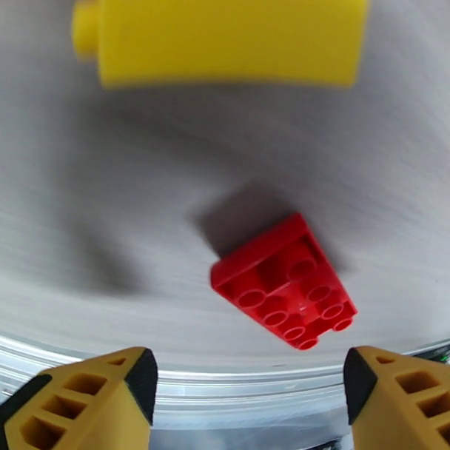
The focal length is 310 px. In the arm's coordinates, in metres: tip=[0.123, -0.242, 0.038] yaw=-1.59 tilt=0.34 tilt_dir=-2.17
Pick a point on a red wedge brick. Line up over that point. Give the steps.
Red wedge brick: pixel (282, 293)
Going straight down, the gripper lands at: (221, 295)
Error right in the picture ≈ 0.016 m
Error up in the picture ≈ 0.014 m
Picture right, in the arm's axes = (cos(yaw), sin(yaw)) = (cos(-1.59), sin(-1.59)) = (-0.019, -1.000)
Picture up, in the arm's axes = (-sin(yaw), cos(yaw)) = (1.000, -0.019)
Move = error right · picture right + error up · picture up = 0.016 · (-0.019, -1.000) + 0.014 · (1.000, -0.019) = (0.014, -0.016) m
New position = tip + move = (0.123, -0.242) + (0.014, -0.016) = (0.137, -0.258) m
Length of the move = √(0.014² + (-0.016)²) = 0.021 m
Already lined up (within 0.02 m)? 0.021 ≥ 0.02, so no
